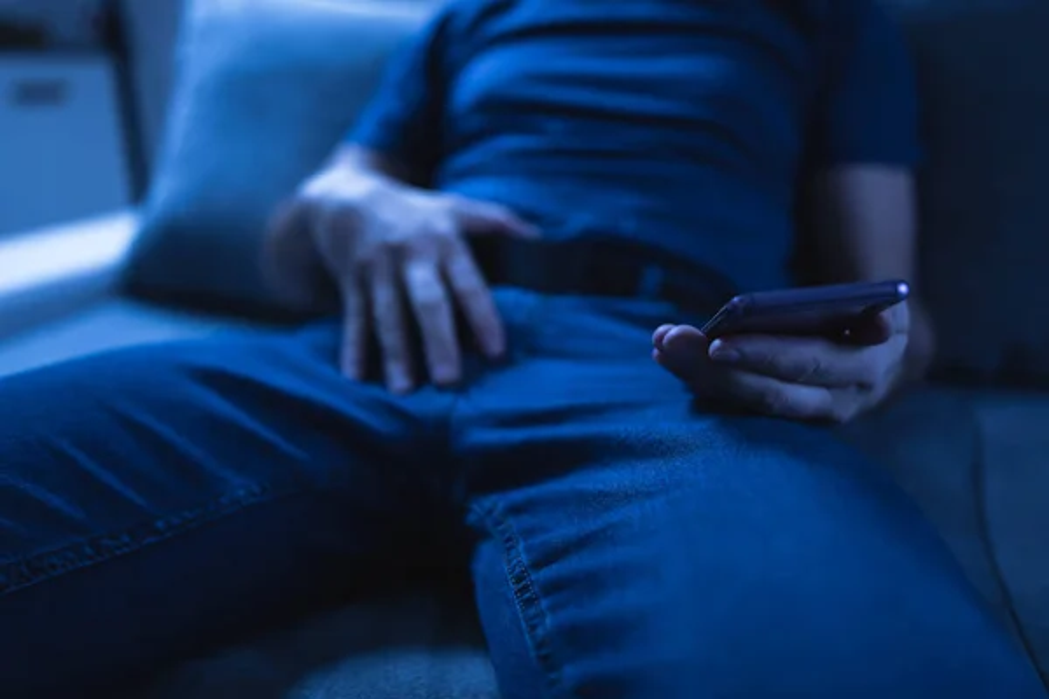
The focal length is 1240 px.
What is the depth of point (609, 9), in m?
1.07
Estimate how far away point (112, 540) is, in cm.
74.5
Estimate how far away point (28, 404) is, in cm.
79.8
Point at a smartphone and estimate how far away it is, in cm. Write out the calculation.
Location: (806, 310)
Opposite edges: (703, 325), (910, 292)
Apparent size = √((910 − 703)² + (325 − 292)²) = 210 px
Real size ≈ 12.1 cm
Distance = focal length × real size / apparent size = 1240 × 12.1 / 210 = 71.4 cm
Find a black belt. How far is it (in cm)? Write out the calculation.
Location: (602, 269)
Opposite edges: (476, 256), (735, 290)
Apparent size = √((735 − 476)² + (290 − 256)²) = 261 px
Real size ≈ 20.5 cm
Distance = focal length × real size / apparent size = 1240 × 20.5 / 261 = 97.4 cm
